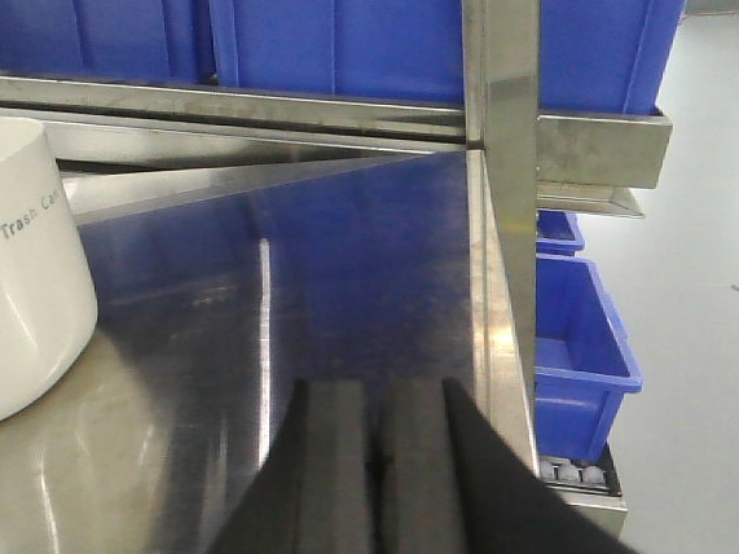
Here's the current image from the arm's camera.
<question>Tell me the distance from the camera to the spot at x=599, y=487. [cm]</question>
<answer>100.9 cm</answer>
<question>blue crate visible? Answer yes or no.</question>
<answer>yes</answer>
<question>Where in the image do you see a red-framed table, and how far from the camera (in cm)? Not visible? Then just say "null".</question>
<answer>null</answer>
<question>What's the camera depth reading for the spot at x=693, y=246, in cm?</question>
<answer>205.4 cm</answer>
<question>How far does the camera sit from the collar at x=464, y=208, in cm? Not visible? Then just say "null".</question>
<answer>null</answer>
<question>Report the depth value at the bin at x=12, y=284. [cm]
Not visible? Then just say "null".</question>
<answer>29.1 cm</answer>
